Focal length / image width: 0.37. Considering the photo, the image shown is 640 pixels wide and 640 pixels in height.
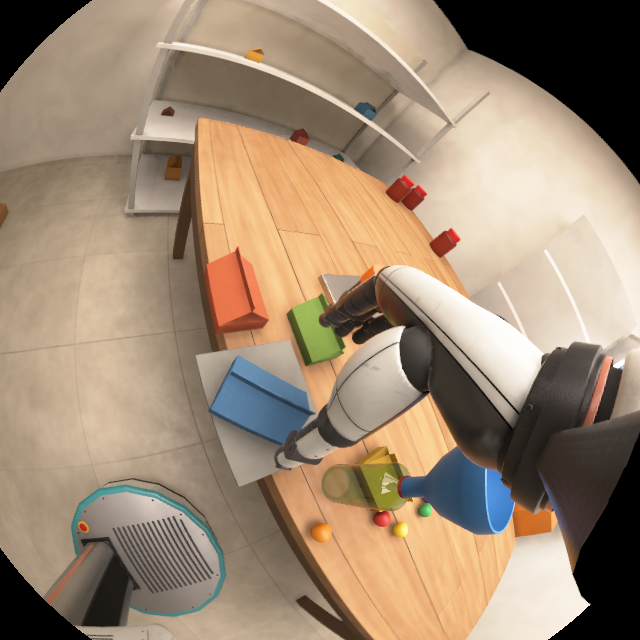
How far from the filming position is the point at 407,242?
106.8 centimetres

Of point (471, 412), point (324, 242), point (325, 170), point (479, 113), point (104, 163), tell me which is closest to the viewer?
point (471, 412)

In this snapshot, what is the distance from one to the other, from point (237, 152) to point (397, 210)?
0.993 m

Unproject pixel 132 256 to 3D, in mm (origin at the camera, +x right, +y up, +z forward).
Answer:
(-1184, 401, 1130)

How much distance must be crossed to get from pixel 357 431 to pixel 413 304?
72 mm

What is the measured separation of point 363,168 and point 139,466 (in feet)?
11.877

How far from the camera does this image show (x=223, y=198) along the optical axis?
50.9 centimetres

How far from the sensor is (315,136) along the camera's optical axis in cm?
208.5

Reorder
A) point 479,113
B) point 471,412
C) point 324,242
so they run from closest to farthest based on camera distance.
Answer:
point 471,412 → point 324,242 → point 479,113

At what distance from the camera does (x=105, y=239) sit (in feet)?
3.413

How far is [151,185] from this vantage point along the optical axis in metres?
1.335

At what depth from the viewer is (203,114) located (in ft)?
3.971

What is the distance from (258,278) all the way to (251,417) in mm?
276

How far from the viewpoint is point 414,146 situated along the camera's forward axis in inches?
81.65

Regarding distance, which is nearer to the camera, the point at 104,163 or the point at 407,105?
the point at 104,163

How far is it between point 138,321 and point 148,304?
121mm

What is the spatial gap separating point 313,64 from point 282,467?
2.670 metres

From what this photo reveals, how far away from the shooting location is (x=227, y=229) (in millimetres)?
470

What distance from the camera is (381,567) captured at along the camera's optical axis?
0.270 meters

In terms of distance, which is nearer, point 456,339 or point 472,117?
point 456,339

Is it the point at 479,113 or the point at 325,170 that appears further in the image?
the point at 479,113

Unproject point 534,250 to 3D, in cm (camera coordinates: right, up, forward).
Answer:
(185.4, 60.1, 138.8)

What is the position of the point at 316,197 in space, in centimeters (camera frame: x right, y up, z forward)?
(-1.3, 43.8, 77.0)
